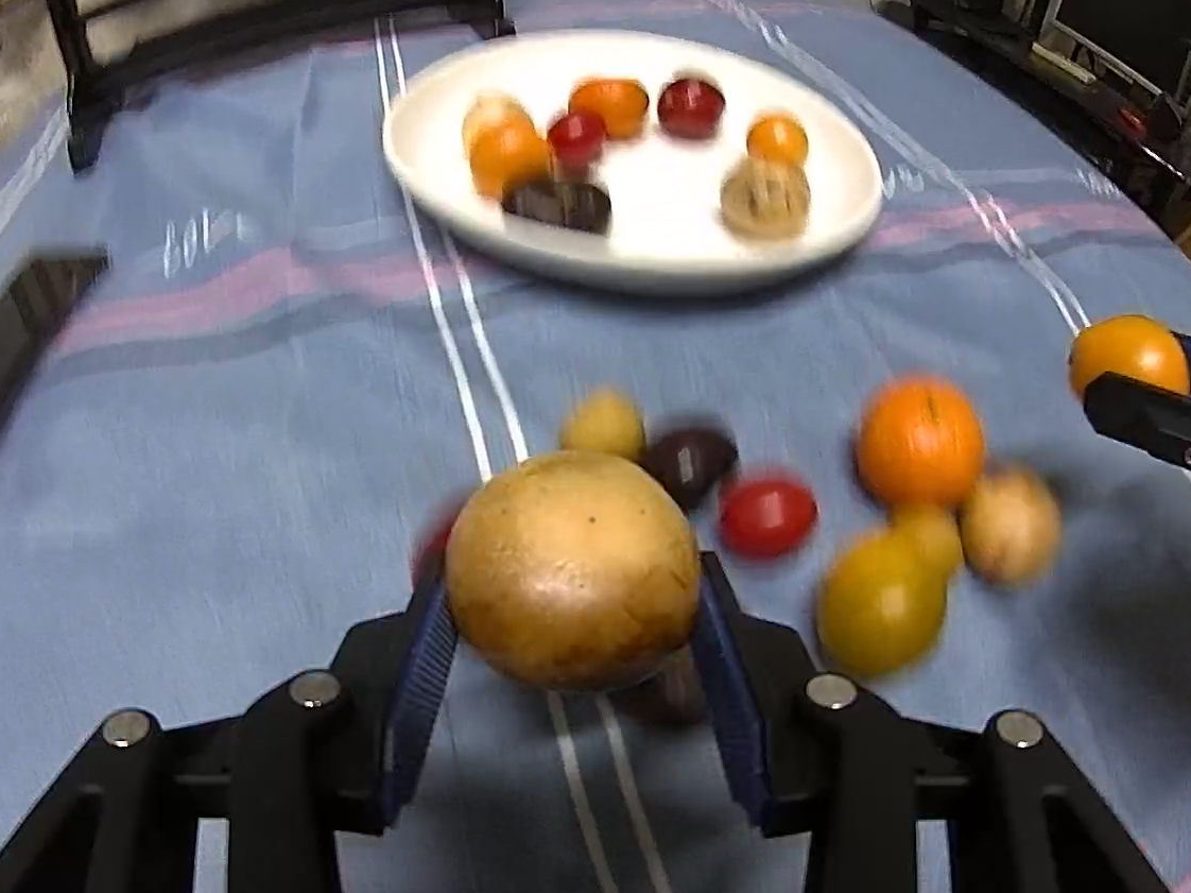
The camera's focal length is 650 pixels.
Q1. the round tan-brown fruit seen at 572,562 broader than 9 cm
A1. No.

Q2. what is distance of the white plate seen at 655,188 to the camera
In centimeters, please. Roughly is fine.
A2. 32 cm.

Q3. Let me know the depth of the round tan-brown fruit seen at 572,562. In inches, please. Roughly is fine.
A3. 4 in.

